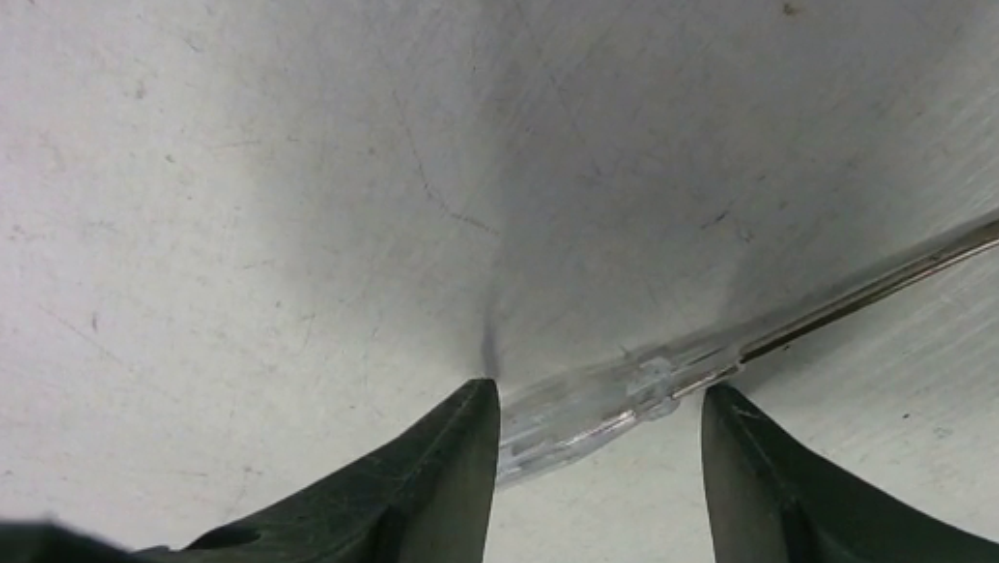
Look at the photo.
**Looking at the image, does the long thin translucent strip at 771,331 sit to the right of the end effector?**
Yes

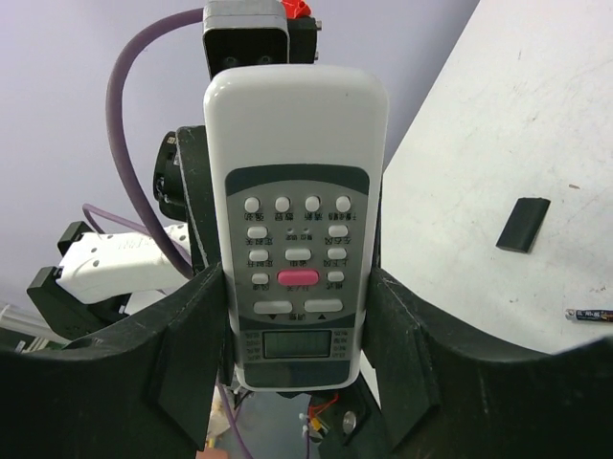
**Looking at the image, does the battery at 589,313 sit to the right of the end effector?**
Yes

